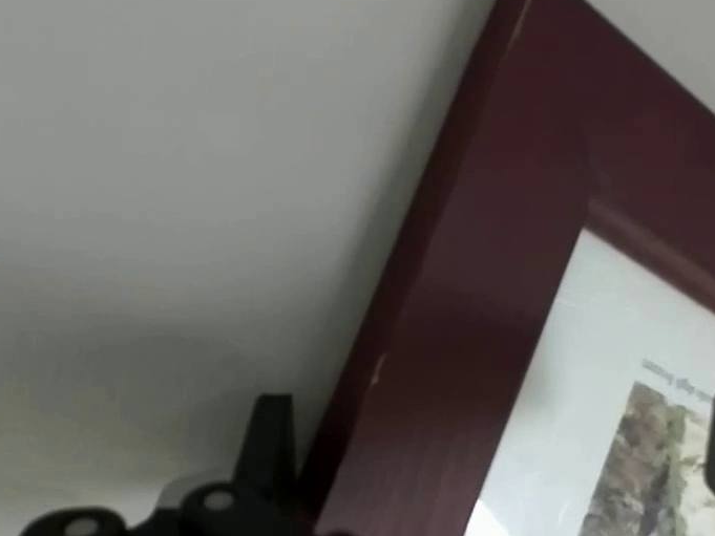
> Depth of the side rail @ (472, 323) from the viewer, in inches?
About 6.2 inches.
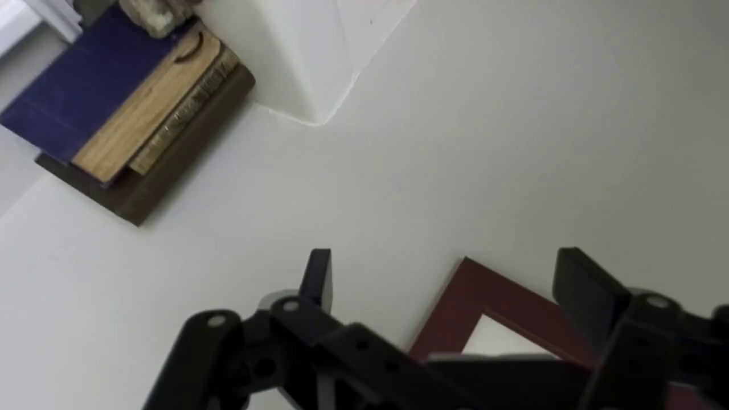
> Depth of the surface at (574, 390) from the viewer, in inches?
About 3.4 inches.
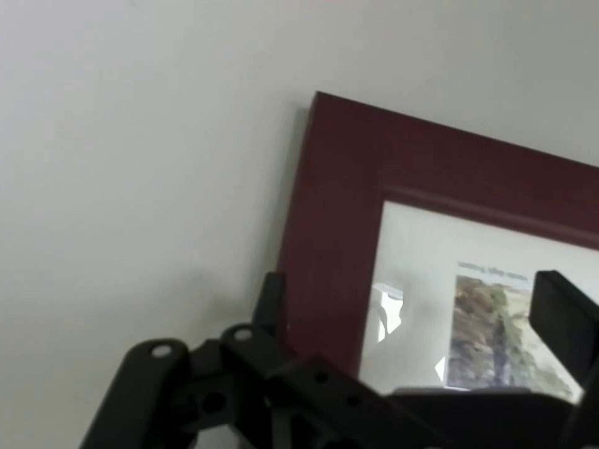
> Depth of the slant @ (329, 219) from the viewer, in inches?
About 7.3 inches.
